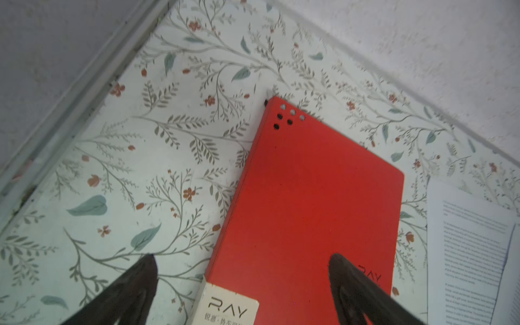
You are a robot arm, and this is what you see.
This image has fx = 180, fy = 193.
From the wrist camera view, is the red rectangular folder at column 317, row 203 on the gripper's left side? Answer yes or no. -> no
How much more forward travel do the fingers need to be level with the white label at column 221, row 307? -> roughly 0.04 meters
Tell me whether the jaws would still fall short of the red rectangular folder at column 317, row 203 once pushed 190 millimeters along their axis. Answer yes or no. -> no
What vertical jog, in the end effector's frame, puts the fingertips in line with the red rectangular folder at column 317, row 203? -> down: 0.06 meters
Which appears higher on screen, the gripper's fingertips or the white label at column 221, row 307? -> the gripper's fingertips
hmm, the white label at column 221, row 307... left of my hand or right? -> left
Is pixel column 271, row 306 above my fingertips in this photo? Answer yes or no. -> no
